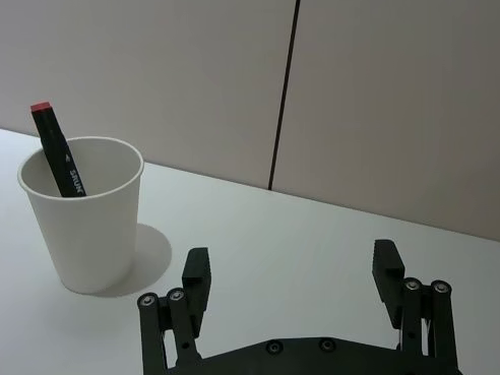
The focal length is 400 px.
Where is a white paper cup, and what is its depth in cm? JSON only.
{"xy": [88, 232], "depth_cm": 29.6}
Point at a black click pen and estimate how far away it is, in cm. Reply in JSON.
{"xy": [53, 140], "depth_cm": 31.6}
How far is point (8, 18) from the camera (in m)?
0.46
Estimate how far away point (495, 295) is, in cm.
41.9
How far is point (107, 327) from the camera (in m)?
0.33
